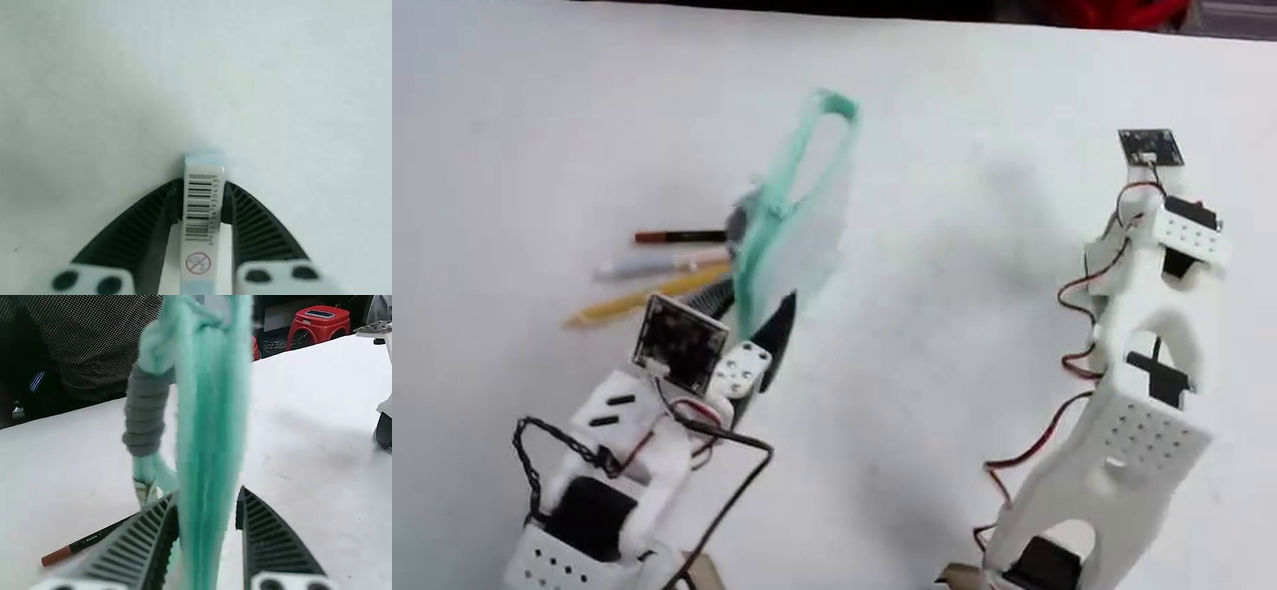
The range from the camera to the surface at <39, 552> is 264 mm.
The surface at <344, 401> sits 409 mm from the camera.
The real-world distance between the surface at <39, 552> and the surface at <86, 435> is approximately 180 mm.
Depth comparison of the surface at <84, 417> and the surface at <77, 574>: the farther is the surface at <84, 417>.
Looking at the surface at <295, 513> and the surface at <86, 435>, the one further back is the surface at <86, 435>.
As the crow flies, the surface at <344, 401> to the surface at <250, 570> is 396 mm.
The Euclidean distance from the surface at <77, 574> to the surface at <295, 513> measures 233 mm.
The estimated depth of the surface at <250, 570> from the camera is 83 mm.
